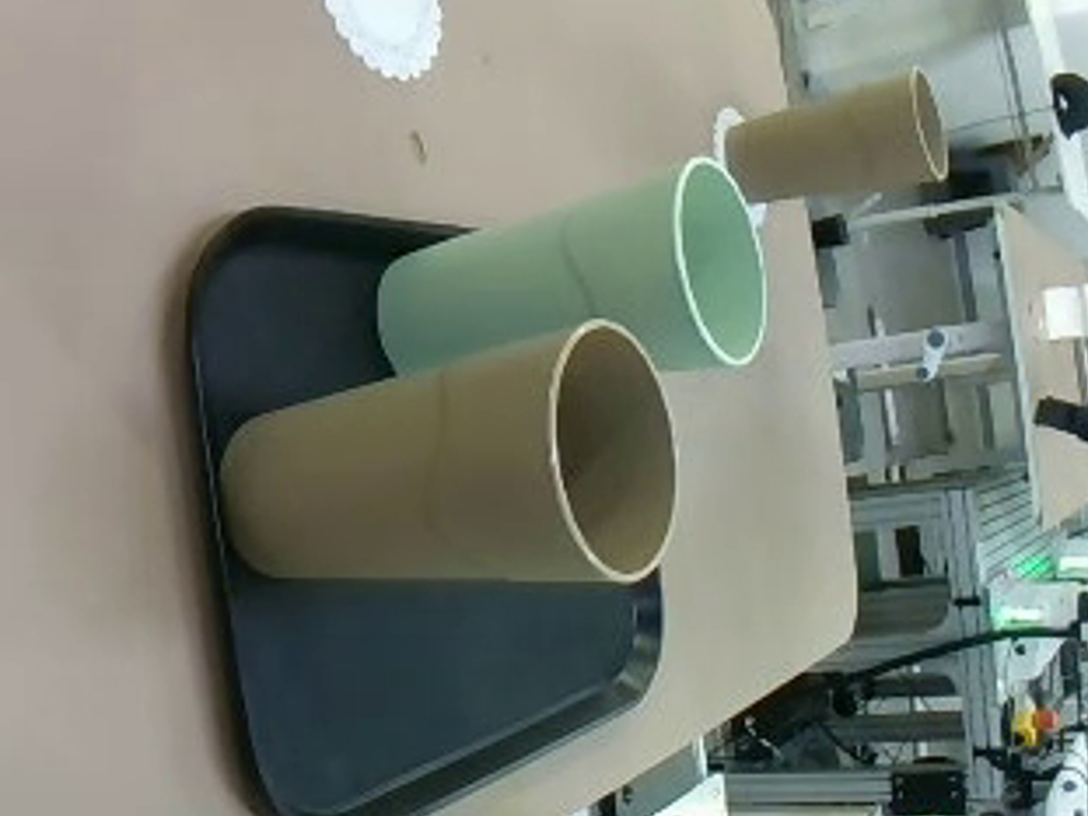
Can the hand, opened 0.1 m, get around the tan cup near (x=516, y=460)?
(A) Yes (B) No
A
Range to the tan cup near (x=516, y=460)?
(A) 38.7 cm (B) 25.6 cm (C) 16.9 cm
A
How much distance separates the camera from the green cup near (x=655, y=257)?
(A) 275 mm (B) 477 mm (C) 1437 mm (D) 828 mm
B
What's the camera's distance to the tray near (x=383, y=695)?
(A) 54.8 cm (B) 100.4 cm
A
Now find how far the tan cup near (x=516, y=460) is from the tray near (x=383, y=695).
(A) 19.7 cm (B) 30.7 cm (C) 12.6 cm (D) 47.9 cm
A
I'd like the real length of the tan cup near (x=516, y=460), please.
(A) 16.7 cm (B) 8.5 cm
A
